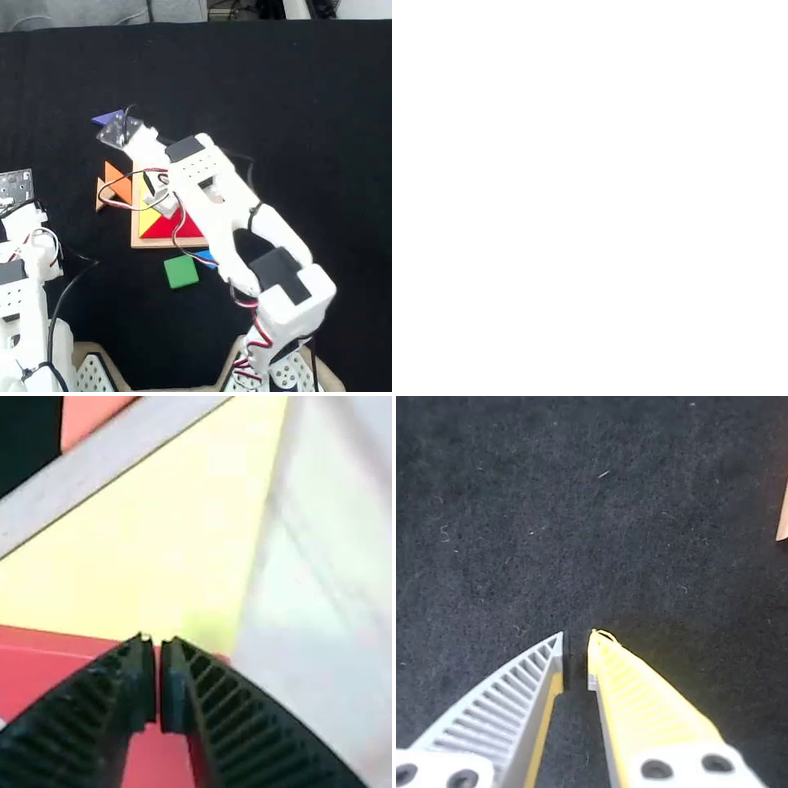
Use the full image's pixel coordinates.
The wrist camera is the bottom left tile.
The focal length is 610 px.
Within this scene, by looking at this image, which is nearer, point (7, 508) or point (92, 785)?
point (92, 785)

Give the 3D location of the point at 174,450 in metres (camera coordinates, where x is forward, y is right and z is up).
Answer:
(0.133, -0.005, 0.031)

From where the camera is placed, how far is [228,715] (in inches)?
4.12

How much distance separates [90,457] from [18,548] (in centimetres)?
2.7

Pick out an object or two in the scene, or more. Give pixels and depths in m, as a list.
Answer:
- red triangle (28, 659): 0.143 m
- yellow triangle (150, 552): 0.140 m
- square wooden tray (385, 604): 0.152 m

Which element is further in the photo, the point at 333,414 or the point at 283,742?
the point at 333,414

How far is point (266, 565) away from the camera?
145 mm

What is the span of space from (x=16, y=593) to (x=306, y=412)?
0.077 meters

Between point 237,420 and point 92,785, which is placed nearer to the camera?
point 92,785

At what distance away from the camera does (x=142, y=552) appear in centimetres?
14.0

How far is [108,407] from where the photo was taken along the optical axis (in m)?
0.129

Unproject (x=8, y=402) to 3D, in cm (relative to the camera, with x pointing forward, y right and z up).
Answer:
(13.0, -4.0, 4.1)

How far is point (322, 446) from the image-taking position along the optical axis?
13.7 cm

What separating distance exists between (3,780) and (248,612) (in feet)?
0.245

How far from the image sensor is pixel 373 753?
0.543ft

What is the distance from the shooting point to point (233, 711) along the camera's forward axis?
0.343 ft

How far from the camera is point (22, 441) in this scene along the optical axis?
0.133 meters

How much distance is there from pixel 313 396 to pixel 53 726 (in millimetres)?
87
